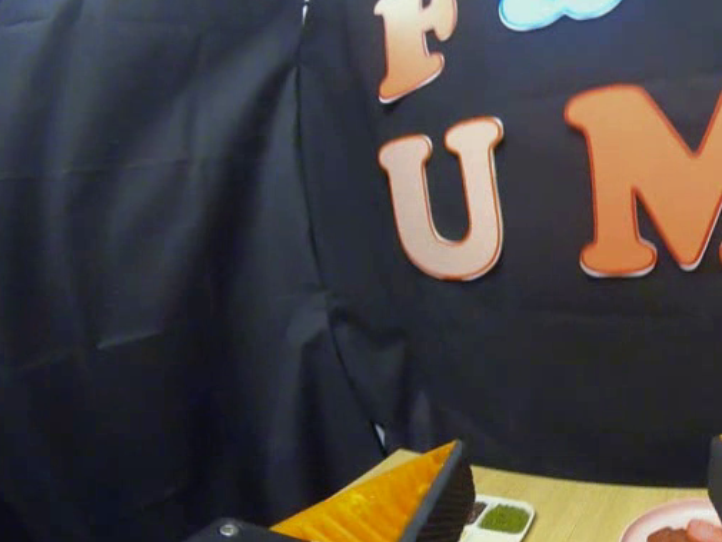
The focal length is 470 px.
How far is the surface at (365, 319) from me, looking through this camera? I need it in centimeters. 115.6cm from the camera.
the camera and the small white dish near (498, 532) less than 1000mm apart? yep
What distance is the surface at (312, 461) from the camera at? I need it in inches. 45.0in from the camera.
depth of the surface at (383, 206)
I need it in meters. The camera is 1.023m from the surface at (383, 206).
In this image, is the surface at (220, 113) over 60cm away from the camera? yep
